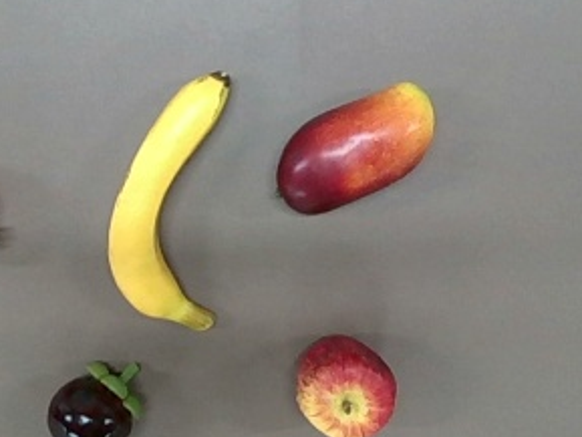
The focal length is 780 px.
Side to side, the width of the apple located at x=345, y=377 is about 2.9 inches.
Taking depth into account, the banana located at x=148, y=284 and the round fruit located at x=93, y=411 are 3.9 inches apart.
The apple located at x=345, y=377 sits 21.3 inches from the camera.
